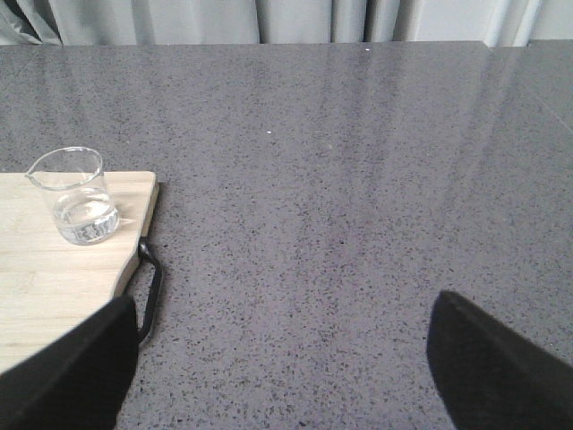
the spot at (x=188, y=280) range from camera: 34.0 cm
real distance the spot at (x=406, y=25) to the spot at (x=553, y=348): 54.5 cm
the spot at (x=553, y=348) camera depth: 30.3 cm
distance camera to the spot at (x=30, y=124): 50.0 cm
